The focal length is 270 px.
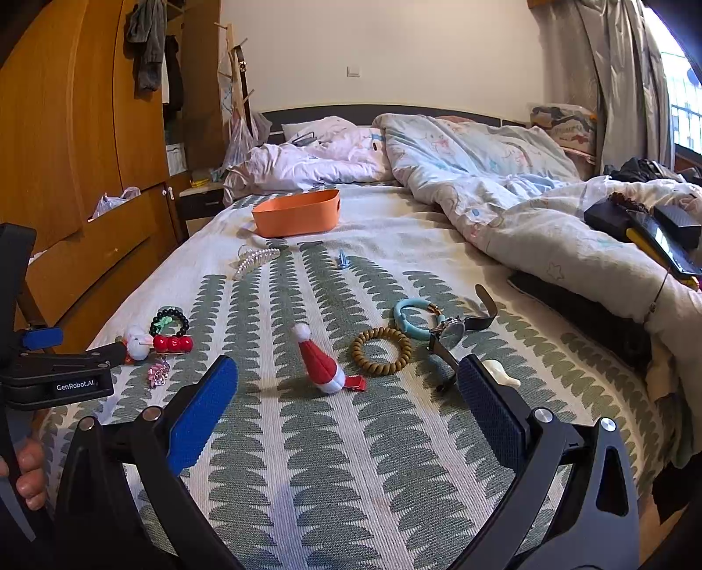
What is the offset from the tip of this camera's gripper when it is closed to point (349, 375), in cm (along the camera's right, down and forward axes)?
(0.1, 4.8, 10.8)

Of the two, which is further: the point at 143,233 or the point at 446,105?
the point at 446,105

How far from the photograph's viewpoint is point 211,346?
0.947 feet

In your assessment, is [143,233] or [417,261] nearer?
[417,261]

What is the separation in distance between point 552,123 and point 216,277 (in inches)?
81.68

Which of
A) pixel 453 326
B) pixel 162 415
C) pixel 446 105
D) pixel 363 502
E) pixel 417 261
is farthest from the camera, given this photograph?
pixel 446 105

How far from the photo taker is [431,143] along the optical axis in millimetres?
1090

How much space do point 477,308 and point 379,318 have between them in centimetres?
12.6

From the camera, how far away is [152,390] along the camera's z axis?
0.218 meters

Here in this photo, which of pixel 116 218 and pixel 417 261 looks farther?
pixel 116 218

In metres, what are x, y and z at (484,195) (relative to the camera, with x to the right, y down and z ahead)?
(0.307, -0.192, 0.531)

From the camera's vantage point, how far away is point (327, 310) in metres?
0.325

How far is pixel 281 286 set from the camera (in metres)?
0.393

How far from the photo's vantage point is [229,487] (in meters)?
0.143

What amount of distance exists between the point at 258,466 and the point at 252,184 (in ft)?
3.458

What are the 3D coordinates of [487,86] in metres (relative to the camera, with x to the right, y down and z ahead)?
(1.053, -1.461, 1.437)

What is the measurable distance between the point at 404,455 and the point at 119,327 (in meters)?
0.420

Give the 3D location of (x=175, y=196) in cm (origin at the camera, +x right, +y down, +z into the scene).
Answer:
(-113.1, -56.2, 147.3)

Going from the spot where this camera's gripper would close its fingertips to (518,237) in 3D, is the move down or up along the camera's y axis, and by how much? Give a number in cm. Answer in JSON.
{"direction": "up", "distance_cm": 10.4}

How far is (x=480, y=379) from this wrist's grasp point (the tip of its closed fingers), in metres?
0.064

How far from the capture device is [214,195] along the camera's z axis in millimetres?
1467

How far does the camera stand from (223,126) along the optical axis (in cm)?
148.8

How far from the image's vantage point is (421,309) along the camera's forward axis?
31.2 centimetres

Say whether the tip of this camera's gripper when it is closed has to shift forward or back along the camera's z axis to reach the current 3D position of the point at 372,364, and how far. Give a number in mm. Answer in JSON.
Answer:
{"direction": "forward", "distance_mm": 105}

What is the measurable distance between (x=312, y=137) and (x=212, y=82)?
0.949 metres

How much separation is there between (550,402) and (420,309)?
0.184 m

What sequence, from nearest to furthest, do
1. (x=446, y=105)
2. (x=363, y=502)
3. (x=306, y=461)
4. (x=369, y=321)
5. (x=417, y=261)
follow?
1. (x=363, y=502)
2. (x=306, y=461)
3. (x=369, y=321)
4. (x=417, y=261)
5. (x=446, y=105)
